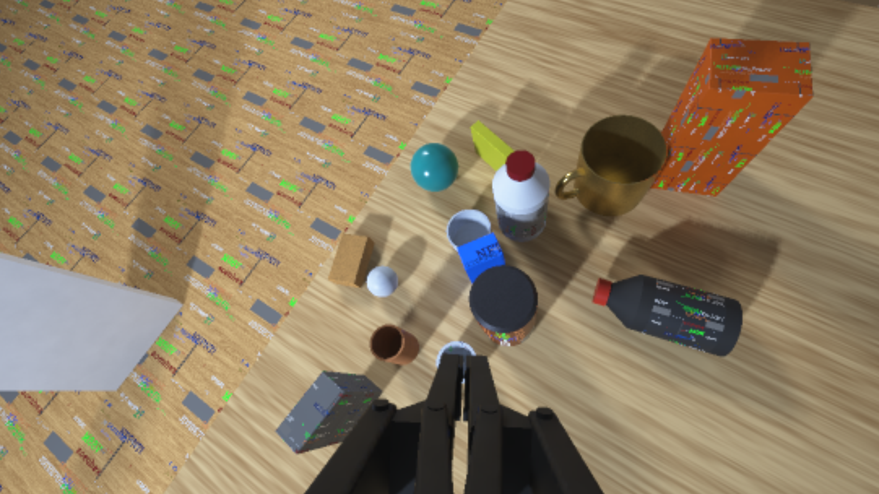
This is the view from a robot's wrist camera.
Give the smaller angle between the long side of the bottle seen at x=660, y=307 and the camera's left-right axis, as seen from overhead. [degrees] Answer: Roughly 21 degrees.
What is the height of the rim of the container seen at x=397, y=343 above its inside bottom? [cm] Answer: Roughly 6.1 centimetres.
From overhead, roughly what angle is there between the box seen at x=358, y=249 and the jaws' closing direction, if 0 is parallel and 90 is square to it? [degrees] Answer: Roughly 81 degrees.
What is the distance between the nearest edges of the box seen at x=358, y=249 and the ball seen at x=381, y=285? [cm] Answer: Roughly 1.6 centimetres.
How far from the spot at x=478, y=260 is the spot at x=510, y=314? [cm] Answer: Roughly 7.9 centimetres.
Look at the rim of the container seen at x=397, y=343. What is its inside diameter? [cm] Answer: Roughly 3.5 centimetres.
